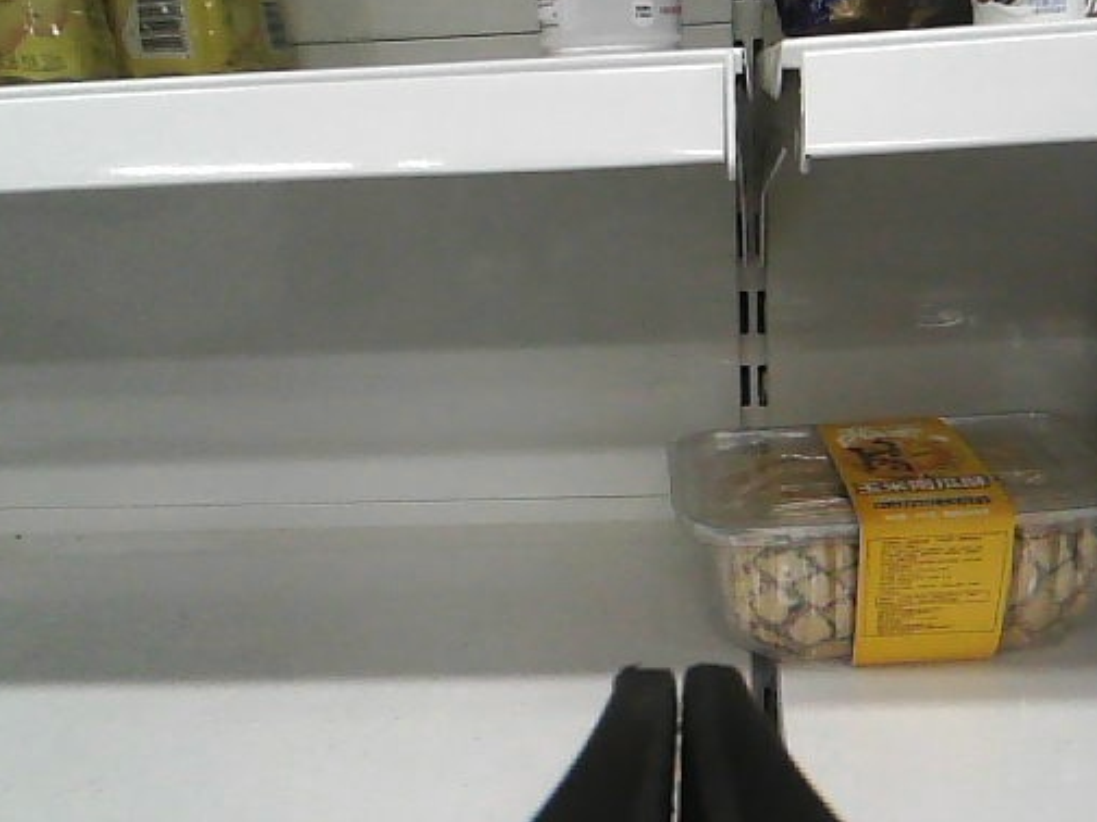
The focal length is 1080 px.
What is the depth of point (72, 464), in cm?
75.6
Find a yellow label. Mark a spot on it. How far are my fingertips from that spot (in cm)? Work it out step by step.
Where the fingertips would meet: at (679, 745), depth ≈ 12.0 cm
Yellow label: at (934, 516), depth ≈ 50.7 cm
Forward = object depth - fingertip depth = 50.7 - 12.0 = 38.7 cm
Right of the fingertips ≈ 12.0 cm
Down from the fingertips ≈ -1.1 cm
Straight-line distance = sqrt(forward^2 + right^2 + down^2) = sqrt(38.7^2 + 12.0^2 + (-1.1)^2) = 40.5 cm
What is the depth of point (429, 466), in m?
0.739
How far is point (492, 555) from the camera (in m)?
0.691
